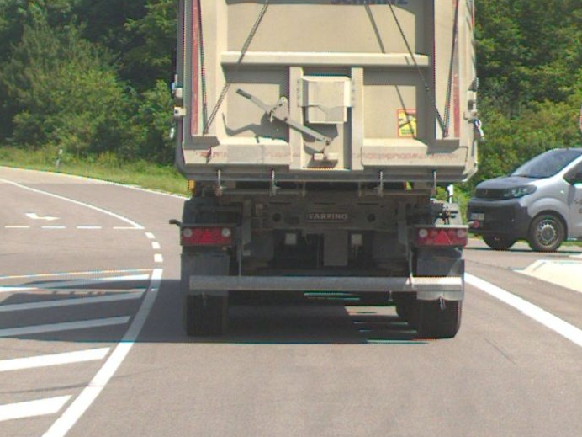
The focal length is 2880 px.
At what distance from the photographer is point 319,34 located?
24.0 m

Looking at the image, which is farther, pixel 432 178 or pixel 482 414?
pixel 432 178

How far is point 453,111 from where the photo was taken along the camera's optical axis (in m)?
23.8

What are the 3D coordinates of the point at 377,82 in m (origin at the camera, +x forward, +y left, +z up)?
(23.80, -0.71, 1.11)

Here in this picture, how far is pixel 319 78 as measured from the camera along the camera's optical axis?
23.8 m

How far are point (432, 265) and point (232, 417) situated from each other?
7.38 metres

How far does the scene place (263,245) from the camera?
79.6 feet

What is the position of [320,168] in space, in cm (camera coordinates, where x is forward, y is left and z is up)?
(2359, -24, 40)

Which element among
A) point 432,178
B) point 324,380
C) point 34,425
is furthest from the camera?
point 432,178

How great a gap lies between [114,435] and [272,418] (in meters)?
1.60

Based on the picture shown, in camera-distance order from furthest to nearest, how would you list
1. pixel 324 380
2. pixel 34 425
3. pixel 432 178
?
pixel 432 178 > pixel 324 380 > pixel 34 425

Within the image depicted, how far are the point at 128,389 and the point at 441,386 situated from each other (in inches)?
85.9

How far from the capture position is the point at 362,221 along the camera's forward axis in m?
24.6

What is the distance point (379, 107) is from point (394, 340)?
2.23m

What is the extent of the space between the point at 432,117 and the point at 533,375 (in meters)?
3.61

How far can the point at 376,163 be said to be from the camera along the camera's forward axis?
929 inches

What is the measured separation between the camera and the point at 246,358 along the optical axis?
22.3 meters

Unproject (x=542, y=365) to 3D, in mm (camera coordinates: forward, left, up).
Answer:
(22187, -1944, -1122)

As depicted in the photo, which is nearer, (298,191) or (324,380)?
(324,380)

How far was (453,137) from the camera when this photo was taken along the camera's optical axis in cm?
2378

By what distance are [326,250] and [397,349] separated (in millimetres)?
3076

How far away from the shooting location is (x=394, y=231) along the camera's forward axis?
24616 mm

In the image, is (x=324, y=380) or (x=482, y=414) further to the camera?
(x=324, y=380)
